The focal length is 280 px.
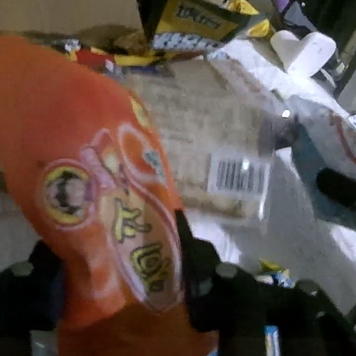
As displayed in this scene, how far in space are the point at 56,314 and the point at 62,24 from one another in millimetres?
254

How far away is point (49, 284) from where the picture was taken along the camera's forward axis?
72 millimetres

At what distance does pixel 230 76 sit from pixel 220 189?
13.2cm

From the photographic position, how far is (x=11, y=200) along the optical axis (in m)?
0.139

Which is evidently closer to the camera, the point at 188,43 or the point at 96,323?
the point at 96,323

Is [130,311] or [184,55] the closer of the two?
[130,311]

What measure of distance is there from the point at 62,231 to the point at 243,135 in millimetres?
137

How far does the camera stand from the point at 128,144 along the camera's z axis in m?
0.101

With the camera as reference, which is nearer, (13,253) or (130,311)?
(130,311)

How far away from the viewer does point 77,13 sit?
219 millimetres

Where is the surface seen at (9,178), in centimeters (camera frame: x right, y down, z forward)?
(-5.3, 0.1, 7.8)

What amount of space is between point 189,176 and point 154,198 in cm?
7.0

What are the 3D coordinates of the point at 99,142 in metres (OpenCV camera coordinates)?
(-0.027, -0.012, 0.092)

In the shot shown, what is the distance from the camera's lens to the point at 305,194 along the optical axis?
26.6 centimetres

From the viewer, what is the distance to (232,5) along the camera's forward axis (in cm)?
41.2

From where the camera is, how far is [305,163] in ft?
0.629

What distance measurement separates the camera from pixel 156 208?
3.96 inches
